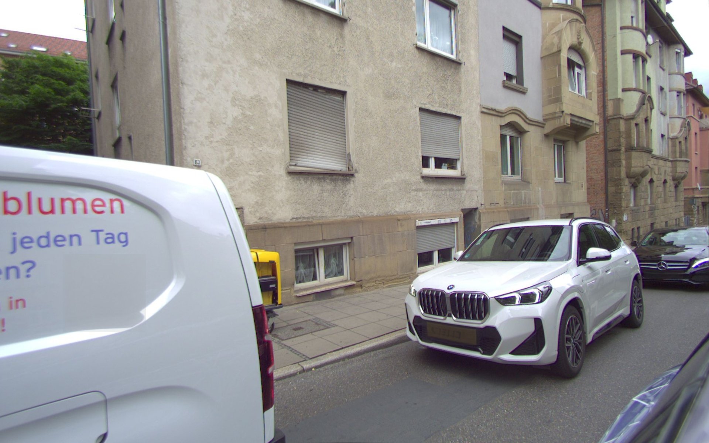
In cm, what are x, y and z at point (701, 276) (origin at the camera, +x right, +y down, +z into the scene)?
(768, 124, 801)

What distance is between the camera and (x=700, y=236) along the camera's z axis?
10.7 metres

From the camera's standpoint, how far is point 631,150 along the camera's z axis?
20095 mm

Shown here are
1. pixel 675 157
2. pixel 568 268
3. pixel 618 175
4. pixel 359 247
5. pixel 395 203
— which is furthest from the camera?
pixel 675 157

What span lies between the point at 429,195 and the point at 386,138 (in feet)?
6.56

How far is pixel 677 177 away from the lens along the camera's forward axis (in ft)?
92.4

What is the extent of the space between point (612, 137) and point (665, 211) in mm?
10219

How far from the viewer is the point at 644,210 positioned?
22192 mm

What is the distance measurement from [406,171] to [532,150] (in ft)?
22.5

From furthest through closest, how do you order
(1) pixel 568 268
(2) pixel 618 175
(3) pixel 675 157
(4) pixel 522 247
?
(3) pixel 675 157 > (2) pixel 618 175 > (4) pixel 522 247 > (1) pixel 568 268

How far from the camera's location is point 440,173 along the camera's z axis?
9.71 metres

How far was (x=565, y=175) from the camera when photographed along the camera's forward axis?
15.8 m

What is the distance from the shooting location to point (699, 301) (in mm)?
6928

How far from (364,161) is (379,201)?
3.17 feet

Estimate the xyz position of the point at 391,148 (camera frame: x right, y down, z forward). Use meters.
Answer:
(1.00, -1.57, 8.63)

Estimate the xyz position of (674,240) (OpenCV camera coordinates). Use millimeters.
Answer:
(9007, 620, 10173)

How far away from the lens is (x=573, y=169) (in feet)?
51.4

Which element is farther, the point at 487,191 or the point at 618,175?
the point at 618,175

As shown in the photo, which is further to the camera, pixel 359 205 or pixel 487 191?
pixel 487 191

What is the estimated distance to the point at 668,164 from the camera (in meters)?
26.2

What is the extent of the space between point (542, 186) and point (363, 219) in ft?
29.6

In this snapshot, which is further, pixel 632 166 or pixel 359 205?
pixel 632 166

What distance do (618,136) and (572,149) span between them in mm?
6731
